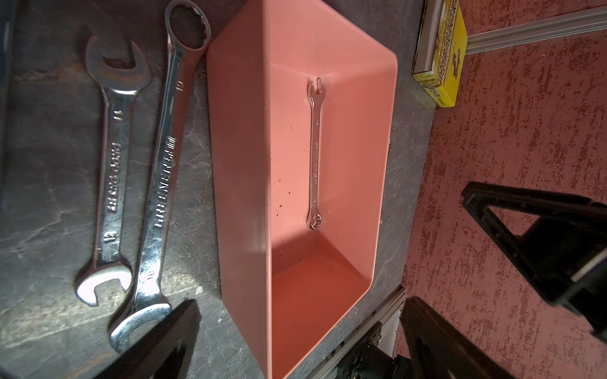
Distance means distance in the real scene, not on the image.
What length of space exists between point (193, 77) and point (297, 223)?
0.585 ft

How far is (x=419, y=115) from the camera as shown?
536 mm

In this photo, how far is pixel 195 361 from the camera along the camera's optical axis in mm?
198

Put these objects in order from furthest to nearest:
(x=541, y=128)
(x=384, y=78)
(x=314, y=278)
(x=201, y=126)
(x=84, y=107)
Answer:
1. (x=541, y=128)
2. (x=314, y=278)
3. (x=384, y=78)
4. (x=201, y=126)
5. (x=84, y=107)

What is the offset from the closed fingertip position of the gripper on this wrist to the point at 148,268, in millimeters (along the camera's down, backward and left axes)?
(3, -56, 108)

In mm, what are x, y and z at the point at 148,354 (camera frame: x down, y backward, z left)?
(48, -65, 47)

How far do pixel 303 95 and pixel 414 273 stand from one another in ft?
2.348

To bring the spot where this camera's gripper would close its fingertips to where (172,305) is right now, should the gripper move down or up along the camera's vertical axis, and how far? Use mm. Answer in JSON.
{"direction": "down", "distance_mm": 40}

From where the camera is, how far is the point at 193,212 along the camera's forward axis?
0.568ft

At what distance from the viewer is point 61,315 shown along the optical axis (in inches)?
4.99

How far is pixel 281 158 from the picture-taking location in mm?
232

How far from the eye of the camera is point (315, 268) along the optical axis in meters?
0.273

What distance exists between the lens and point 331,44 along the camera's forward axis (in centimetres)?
17.5

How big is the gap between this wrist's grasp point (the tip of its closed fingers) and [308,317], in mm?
132

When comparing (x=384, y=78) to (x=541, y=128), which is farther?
(x=541, y=128)

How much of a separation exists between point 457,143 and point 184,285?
77.0 cm

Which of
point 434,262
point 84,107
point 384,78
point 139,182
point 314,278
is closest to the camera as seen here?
point 84,107

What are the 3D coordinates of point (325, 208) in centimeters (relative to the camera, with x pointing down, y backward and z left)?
(2.6, -28.4, -3.3)

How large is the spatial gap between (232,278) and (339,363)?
0.403 m

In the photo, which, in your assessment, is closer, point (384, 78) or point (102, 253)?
point (102, 253)

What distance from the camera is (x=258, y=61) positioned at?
109mm

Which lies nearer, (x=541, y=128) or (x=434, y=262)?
(x=541, y=128)

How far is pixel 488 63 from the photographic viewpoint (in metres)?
0.602

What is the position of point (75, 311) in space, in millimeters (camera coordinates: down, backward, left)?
(72, -131, 140)

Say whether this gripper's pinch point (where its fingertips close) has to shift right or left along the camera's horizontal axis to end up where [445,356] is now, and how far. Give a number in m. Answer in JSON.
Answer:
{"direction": "right", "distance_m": 0.047}

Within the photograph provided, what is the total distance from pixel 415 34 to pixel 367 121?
1.128 ft

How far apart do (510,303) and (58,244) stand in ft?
2.840
